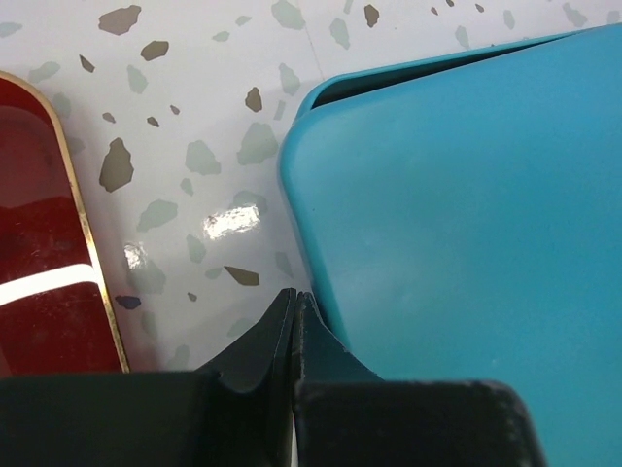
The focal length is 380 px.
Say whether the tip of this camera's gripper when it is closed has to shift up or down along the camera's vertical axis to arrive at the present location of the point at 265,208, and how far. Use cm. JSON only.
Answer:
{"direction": "up", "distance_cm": 3.8}

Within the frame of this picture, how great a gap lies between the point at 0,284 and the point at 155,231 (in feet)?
0.221

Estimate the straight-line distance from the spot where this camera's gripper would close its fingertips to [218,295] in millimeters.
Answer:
54

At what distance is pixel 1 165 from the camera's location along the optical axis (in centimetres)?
16.5

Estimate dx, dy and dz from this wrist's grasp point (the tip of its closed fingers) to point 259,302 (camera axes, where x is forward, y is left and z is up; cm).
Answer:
(4.0, 2.1, -0.8)

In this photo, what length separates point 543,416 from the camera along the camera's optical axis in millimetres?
143

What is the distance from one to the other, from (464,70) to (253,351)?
120mm

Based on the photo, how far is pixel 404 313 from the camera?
131 millimetres

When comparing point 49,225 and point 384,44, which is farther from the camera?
point 384,44

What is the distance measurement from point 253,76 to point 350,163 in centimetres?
9.7

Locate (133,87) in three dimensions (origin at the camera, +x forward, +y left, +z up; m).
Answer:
(0.179, 0.088, 0.071)

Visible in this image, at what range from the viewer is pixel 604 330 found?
0.147 metres

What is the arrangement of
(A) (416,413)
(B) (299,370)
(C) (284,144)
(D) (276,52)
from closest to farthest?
(A) (416,413), (B) (299,370), (C) (284,144), (D) (276,52)

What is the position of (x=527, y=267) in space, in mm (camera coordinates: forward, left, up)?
(139, -78, -11)

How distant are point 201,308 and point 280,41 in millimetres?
141

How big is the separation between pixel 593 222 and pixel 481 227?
4.9 cm

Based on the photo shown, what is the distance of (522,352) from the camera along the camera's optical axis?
0.140m

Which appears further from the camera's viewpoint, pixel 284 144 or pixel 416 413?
pixel 284 144

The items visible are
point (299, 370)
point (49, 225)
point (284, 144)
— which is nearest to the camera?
point (299, 370)

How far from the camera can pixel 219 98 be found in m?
0.188

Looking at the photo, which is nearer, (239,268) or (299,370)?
(299,370)

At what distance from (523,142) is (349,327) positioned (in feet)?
0.305

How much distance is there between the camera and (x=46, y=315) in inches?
6.54

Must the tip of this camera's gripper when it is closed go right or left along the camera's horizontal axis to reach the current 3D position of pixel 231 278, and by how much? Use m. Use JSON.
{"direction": "left", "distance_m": 0.034}

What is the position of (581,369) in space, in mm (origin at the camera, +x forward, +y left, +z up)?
(145, -102, -51)

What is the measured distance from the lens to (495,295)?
137 millimetres

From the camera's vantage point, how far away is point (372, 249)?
128 mm
